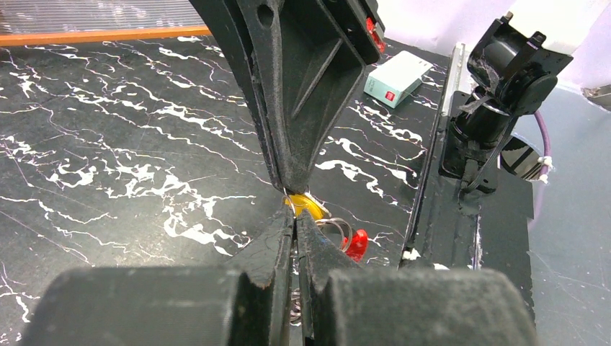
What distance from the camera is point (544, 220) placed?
35.9 centimetres

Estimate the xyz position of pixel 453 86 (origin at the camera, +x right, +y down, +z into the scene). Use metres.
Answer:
(0.262, -0.152, 0.527)

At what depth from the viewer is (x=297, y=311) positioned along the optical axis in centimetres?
25.6

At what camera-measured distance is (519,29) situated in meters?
0.32

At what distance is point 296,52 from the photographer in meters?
0.15

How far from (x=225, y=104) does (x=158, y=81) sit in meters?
0.10

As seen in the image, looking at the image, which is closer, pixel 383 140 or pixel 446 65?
pixel 383 140

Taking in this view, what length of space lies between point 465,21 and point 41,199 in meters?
0.72

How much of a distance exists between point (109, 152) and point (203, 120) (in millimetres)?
110

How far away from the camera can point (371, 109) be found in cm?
45.0

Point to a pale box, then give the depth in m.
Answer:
[395, 78], 0.458 m

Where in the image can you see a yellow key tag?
(304, 205)

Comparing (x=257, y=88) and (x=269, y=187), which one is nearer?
(x=257, y=88)

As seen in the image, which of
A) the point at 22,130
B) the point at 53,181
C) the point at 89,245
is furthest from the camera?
the point at 22,130

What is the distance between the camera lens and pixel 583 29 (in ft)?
0.99

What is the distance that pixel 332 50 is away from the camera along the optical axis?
155mm

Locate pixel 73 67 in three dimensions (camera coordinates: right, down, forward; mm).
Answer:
(-309, -148, 420)

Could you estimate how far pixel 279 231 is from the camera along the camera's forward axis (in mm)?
107

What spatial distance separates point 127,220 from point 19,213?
9.4 centimetres
